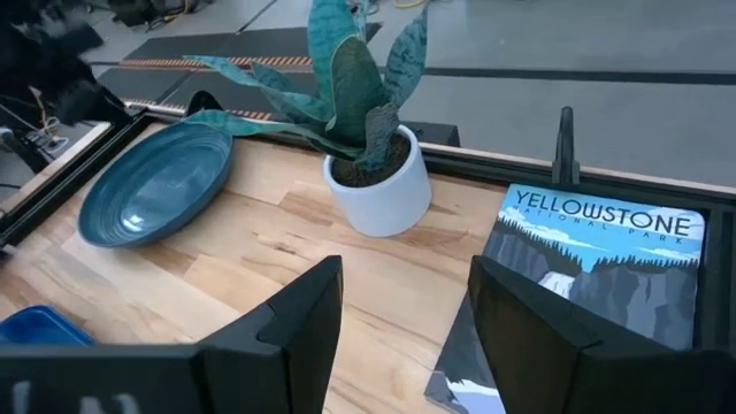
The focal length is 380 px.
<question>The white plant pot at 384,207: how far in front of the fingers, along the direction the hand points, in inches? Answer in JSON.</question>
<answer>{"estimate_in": 9.6}</answer>
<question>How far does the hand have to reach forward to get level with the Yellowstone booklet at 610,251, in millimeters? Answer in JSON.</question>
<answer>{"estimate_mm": 187}</answer>
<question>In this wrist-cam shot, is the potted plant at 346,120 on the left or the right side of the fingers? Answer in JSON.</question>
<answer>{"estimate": "left"}</answer>
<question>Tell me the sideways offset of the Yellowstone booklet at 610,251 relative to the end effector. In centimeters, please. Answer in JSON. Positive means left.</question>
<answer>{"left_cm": -19.0}</answer>
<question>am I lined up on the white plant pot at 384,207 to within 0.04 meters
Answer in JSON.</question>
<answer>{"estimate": false}</answer>
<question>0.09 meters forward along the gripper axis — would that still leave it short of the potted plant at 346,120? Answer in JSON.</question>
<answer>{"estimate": true}</answer>
